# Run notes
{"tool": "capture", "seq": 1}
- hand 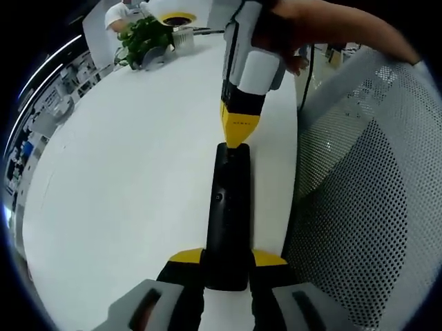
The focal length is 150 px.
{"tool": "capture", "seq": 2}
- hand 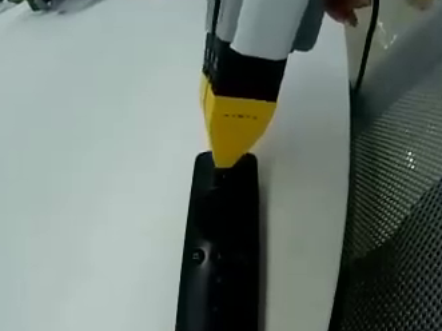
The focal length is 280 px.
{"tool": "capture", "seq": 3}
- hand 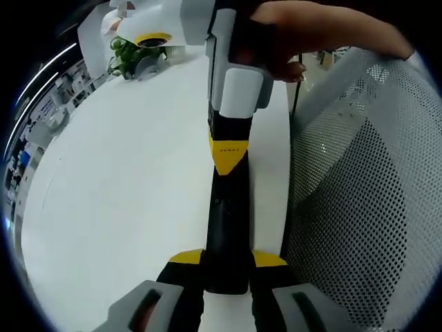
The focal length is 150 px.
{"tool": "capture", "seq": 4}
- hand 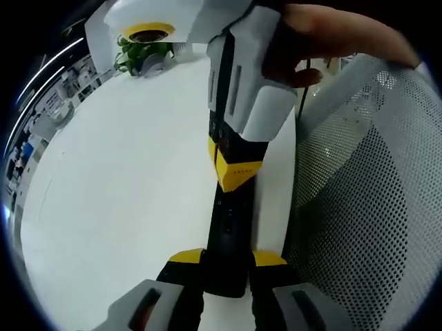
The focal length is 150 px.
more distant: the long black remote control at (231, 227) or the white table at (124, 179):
the white table
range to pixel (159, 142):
19.7 cm
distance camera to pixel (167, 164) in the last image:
17.5 cm
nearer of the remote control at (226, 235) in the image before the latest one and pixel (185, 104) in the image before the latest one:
the remote control at (226, 235) in the image before the latest one
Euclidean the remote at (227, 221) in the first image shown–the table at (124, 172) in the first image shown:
15.9 cm
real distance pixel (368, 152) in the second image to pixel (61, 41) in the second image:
41.3 cm
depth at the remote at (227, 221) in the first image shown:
11.7 cm
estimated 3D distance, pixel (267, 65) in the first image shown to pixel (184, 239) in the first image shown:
16.3 cm
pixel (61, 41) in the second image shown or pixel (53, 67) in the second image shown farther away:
pixel (61, 41) in the second image shown
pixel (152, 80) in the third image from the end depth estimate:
24.7 cm
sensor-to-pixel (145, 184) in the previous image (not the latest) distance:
16.3 cm
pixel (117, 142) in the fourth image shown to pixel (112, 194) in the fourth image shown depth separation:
5.2 cm
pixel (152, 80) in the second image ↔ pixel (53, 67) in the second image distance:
15.5 cm
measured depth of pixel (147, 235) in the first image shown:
13.0 cm
